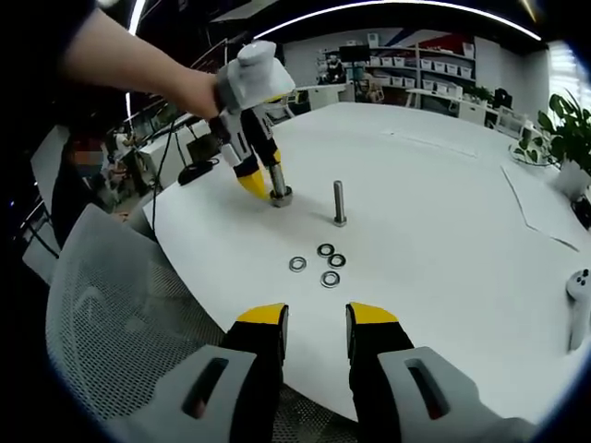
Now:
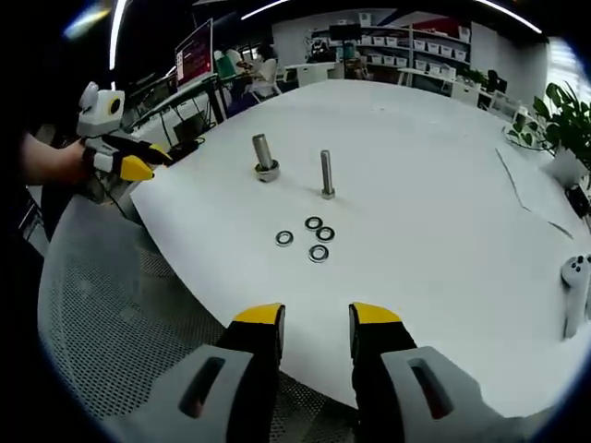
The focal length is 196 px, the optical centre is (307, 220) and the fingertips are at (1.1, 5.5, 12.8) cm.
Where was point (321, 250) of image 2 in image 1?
[333, 276]
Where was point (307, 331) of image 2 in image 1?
[311, 344]
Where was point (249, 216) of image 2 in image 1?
[263, 241]
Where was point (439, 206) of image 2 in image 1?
[446, 230]
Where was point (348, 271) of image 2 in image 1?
[358, 296]
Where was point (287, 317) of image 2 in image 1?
[291, 323]
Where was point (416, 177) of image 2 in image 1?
[424, 203]
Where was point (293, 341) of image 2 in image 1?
[297, 353]
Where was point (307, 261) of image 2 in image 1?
[320, 287]
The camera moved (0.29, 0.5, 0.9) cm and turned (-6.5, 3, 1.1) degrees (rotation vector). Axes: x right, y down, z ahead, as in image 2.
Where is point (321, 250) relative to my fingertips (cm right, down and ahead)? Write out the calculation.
Same point in image 1: (333, 276)
Lens distortion: small
Corrected for the turn = (333, 276) rotated by (6.5, -3, -1.1) degrees = (323, 252)
Disparity in x = 323 - 321 = 2 px, too small to triangulate
Depth: about 19.1 cm
Right of the camera = (x - centre x) * depth / focal length = (321 - 307) * 19.1 / 196 = 1.4 cm
Down from the camera = (y - centre y) * depth / focal length = (250 - 220) * 19.1 / 196 = 2.9 cm
From the fingertips = (right, down, depth) - fingertips = (1.4, 2.9, 19.1) - (1.1, 5.5, 12.8) = (0.3, -2.6, 6.3) cm
Between the fingers? no
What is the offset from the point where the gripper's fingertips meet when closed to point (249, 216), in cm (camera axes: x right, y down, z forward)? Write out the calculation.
Same point in image 1: (263, 241)
Lens distortion: small
Corrected for the turn = (263, 241) rotated by (6.5, -3, -1.1) degrees = (253, 220)
Disparity in x = 253 - 249 = 4 px, too small to triangulate
Depth: about 23.7 cm
Right of the camera: about -7.2 cm
Down from the camera: about -0.5 cm
From the fingertips = (right, down, depth) - fingertips = (-7.2, -0.5, 23.7) - (1.1, 5.5, 12.8) = (-8.3, -6.0, 10.9) cm
Between the fingers? no
